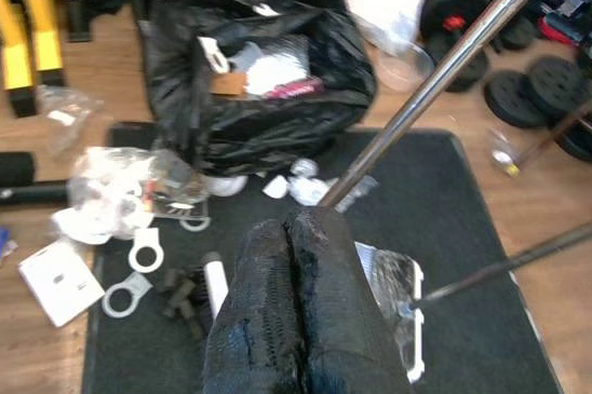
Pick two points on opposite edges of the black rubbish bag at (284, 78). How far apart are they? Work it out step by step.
Physical span ~ 48.1 cm
Opposite edges: (146, 78), (374, 78)
Apparent span = 374 - 146 = 228 px
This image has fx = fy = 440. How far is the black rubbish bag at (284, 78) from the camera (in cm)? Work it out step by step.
Depth = focal length * physical span / apparent span = 440 * 48.1 / 228 = 92.8 cm
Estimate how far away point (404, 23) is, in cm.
126.3
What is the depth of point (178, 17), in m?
0.954
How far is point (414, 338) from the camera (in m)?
0.837
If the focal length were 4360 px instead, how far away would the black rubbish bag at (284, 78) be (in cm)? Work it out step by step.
Depth = focal length * physical span / apparent span = 4360 * 48.1 / 228 = 919.8 cm
